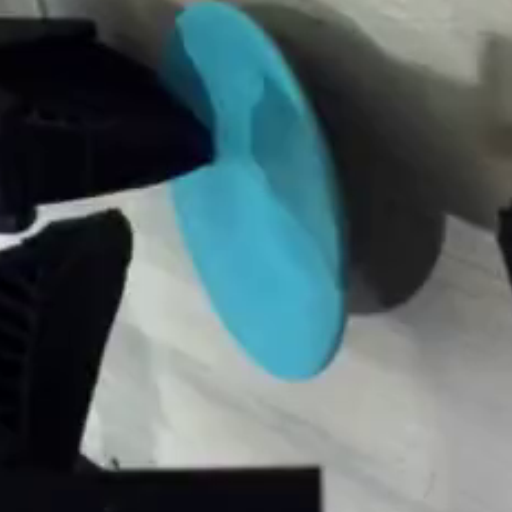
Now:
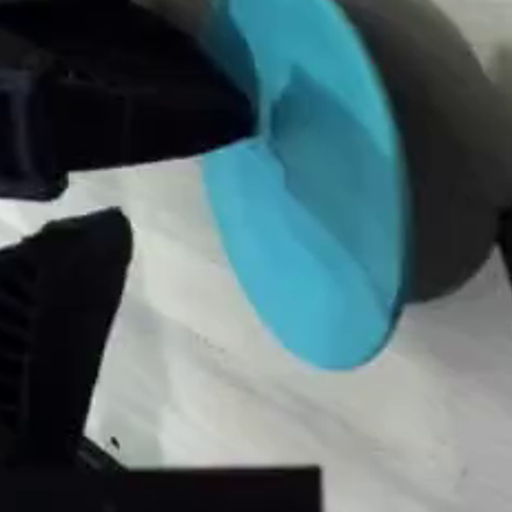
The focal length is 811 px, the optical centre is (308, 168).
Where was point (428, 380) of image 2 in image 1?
[392, 387]
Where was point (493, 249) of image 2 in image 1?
[439, 259]
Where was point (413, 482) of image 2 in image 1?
[387, 486]
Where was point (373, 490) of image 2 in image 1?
[352, 497]
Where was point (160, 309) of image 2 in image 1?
[145, 328]
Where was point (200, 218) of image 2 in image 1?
[175, 241]
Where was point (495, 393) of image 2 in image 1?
[452, 397]
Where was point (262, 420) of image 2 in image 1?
[247, 433]
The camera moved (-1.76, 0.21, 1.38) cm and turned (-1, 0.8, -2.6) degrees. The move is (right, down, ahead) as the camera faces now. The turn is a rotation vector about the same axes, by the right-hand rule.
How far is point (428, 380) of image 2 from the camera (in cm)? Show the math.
Match in image 1: (392, 387)
Lens distortion: small
Without the rotation = (392, 387) rotated by (1, -0.8, 2.6) degrees = (371, 375)
Parallax in x = 371 - 428 = -57 px
Pixels from centre = 371 - 308 = 63 px
Depth = (focal length × move right - pixels from centre × move ahead) / parallax = (811 × (-1.76) - 63 × 1.38) / (-57) = (-1427.36 - 86.94) / (-57) = -1514.3 / (-57) = 26.6 cm
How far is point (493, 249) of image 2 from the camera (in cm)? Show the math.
Match in image 1: (439, 259)
Lens distortion: small
Without the rotation = (439, 259) rotated by (1, -0.8, 2.6) degrees = (423, 250)
Parallax in x = 423 - 493 = -70 px
Pixels from centre = 423 - 308 = 115 px
Depth = (focal length × move right - pixels from centre × move ahead) / parallax = (811 × (-1.76) - 115 × 1.38) / (-70) = (-1427.36 - 158.7) / (-70) = -1586.06 / (-70) = 22.7 cm
